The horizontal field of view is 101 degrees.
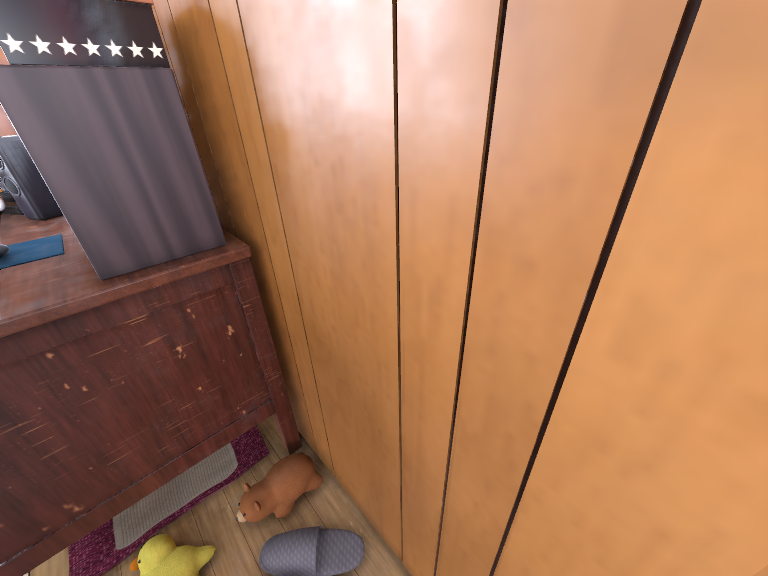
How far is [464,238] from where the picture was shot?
29.7 cm

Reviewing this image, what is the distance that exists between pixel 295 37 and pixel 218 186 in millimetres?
520

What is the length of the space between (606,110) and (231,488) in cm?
126.7

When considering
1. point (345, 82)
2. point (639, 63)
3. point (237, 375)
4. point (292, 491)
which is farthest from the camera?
point (292, 491)

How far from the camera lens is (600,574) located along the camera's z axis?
33.0 cm

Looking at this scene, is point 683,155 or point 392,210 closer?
point 683,155

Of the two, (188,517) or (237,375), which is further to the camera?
(188,517)

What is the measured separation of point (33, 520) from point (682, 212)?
43.74 inches

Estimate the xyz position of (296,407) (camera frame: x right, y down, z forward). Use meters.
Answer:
(-0.291, 0.398, 1.056)

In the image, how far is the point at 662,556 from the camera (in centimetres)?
27.0

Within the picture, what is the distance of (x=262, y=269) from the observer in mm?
774

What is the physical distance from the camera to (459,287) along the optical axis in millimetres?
325

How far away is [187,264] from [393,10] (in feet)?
1.908

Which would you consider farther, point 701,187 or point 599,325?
point 599,325

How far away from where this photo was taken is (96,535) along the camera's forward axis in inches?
35.54

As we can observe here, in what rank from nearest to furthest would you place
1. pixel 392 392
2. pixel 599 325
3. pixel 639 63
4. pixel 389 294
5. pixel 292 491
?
pixel 639 63, pixel 599 325, pixel 389 294, pixel 392 392, pixel 292 491

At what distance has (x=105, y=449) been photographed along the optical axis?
0.683 metres

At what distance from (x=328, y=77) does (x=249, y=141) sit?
0.274 m

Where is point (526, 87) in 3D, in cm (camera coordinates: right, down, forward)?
(9.6, -13.5, 21.3)

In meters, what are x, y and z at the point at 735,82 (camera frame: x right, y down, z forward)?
(0.165, -0.097, 0.149)

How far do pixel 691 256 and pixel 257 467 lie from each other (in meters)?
1.233

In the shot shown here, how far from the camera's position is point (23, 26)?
436 mm

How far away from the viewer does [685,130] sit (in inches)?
6.57
